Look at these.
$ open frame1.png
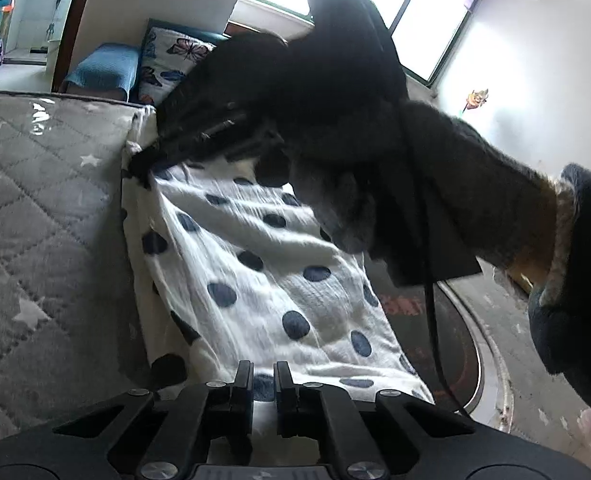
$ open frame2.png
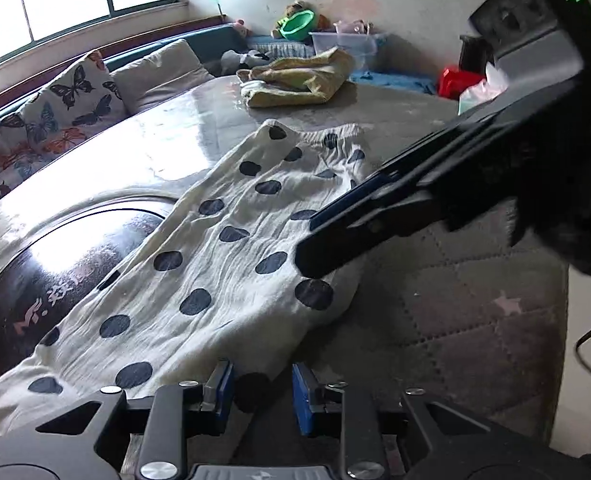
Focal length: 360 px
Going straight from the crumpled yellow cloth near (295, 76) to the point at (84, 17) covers 104.8 inches.
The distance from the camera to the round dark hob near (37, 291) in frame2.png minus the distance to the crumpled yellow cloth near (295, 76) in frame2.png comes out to -11.9 inches.
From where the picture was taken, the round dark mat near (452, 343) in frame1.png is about 12.5 inches away.
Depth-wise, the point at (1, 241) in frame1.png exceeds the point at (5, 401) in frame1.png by 2.6 inches.
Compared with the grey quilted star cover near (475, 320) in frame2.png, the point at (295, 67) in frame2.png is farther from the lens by 16.1 inches.
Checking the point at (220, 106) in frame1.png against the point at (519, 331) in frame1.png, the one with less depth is the point at (220, 106) in frame1.png.
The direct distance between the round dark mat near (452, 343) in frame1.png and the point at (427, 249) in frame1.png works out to 8.0 inches.
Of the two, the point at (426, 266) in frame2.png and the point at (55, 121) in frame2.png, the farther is the point at (55, 121) in frame2.png.
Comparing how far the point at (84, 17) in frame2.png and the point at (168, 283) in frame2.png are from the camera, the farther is the point at (84, 17) in frame2.png.
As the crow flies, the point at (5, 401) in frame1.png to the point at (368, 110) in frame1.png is 8.7 inches.
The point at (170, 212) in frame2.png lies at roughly 11.4 inches from the camera.
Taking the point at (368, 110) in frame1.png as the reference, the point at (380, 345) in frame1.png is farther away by 2.6 inches.
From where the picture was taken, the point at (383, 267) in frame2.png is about 9.3 inches away.
